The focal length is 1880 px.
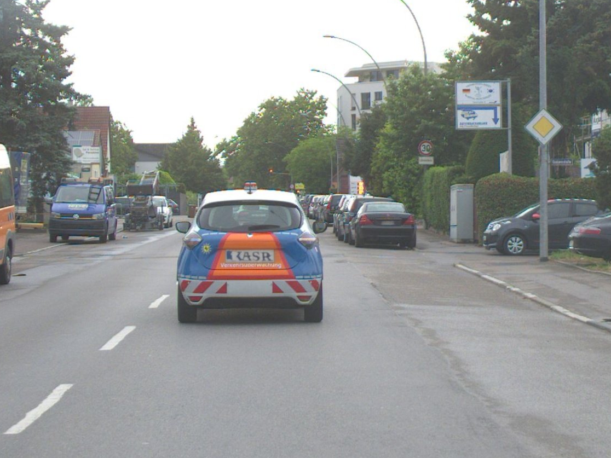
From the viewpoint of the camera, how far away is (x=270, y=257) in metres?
21.0

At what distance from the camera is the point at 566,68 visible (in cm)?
5254

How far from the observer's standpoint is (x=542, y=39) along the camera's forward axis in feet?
196

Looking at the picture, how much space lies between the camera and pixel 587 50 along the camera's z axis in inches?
2057

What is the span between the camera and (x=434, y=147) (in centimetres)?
7236

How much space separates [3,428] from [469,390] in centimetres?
390

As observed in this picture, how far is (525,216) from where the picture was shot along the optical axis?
48074mm

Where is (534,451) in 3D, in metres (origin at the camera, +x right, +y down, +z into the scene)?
(1.36, 1.31, 11.17)

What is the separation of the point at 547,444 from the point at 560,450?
0.32 metres

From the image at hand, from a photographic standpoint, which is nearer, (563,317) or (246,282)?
(246,282)

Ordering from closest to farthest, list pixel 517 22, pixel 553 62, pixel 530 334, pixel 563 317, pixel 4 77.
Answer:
pixel 530 334 → pixel 563 317 → pixel 553 62 → pixel 517 22 → pixel 4 77

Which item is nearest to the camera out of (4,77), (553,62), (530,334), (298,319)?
(530,334)

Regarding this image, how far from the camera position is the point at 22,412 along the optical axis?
13.3 m

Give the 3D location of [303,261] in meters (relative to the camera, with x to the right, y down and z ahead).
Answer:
(-0.02, 0.41, 23.32)

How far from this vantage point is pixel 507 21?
195ft

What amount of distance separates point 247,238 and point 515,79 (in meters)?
32.1

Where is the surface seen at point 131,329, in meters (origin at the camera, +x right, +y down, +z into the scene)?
(-1.90, 1.09, 20.58)

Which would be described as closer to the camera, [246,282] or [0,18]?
[246,282]

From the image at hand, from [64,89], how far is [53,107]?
1.26 m

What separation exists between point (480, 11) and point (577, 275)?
3414cm

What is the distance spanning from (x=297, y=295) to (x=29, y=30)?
177ft

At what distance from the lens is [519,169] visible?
169ft
